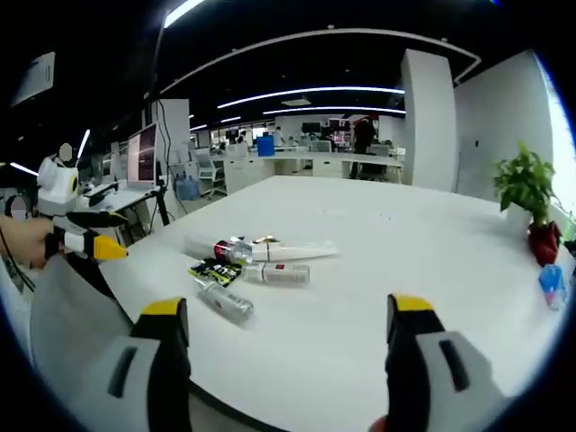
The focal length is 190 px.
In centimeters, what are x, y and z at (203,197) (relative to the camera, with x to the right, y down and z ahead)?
(-159.1, -34.0, 339.5)

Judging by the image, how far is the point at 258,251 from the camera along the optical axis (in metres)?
0.377

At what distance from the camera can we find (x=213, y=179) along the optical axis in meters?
3.252

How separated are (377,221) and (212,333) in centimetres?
52.1

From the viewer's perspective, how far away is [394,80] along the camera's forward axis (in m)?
3.080

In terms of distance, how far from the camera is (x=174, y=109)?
357.9cm

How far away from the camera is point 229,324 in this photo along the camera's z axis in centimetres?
23.7

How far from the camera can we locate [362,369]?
0.515ft

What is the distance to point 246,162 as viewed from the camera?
285.5 centimetres

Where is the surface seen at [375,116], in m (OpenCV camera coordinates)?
(2.653, -2.934, 4.617)

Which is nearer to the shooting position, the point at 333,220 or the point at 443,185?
the point at 333,220

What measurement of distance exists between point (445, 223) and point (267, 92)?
5.271 m

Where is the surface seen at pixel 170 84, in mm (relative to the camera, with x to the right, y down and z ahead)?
(-2547, -2882, 2811)

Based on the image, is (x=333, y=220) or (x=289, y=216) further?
(x=289, y=216)

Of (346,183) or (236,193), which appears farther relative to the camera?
(346,183)

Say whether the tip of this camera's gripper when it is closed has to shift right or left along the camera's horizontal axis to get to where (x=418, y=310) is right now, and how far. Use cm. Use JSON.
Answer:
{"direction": "right", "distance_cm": 5.8}

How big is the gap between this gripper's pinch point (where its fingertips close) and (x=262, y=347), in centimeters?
14.6

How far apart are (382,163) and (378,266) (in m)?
2.190

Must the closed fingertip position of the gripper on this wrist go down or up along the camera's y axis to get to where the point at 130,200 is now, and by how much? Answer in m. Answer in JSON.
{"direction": "up", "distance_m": 0.105}

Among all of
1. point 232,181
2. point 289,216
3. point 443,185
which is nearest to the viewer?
point 289,216

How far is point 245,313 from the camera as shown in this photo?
23.7 centimetres

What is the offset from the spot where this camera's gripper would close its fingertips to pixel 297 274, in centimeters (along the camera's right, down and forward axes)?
(0.8, 4.6, 18.6)

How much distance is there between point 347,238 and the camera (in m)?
0.458

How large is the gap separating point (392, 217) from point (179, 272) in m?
0.632

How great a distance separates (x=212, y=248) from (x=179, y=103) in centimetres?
511.1

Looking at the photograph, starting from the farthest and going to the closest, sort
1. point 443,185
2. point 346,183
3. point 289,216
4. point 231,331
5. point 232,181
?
point 232,181, point 443,185, point 346,183, point 289,216, point 231,331

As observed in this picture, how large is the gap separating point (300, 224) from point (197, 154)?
3508 millimetres
